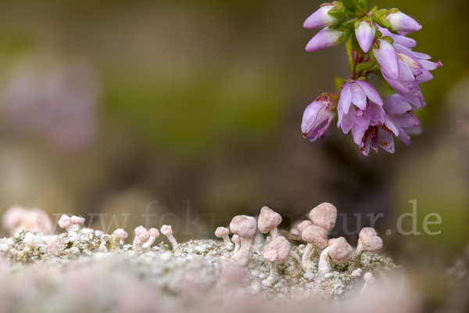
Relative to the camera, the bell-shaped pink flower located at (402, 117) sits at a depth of 5.6 cm.
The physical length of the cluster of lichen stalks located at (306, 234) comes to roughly 1.5 cm.
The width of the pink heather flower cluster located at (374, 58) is 1.3 cm.
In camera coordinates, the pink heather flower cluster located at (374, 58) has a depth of 4.8 cm.
